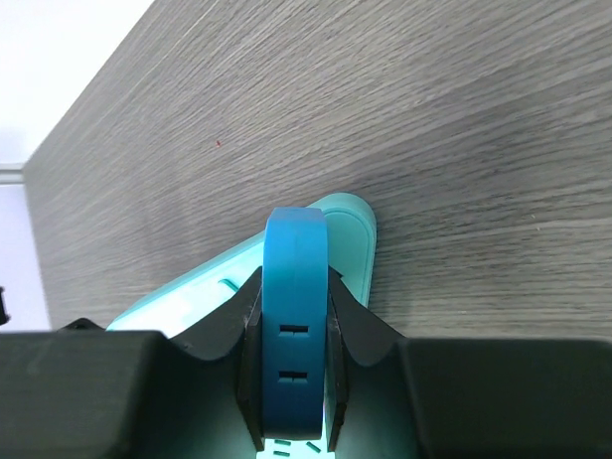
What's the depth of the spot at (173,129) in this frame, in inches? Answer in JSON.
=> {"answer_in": 11.0}
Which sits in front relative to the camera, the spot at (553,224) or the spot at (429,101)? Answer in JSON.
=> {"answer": "spot at (553,224)"}
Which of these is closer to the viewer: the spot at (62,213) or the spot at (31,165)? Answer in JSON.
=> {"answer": "spot at (62,213)"}
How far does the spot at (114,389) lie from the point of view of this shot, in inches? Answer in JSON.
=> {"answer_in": 1.3}
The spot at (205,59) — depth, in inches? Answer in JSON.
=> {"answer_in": 9.5}
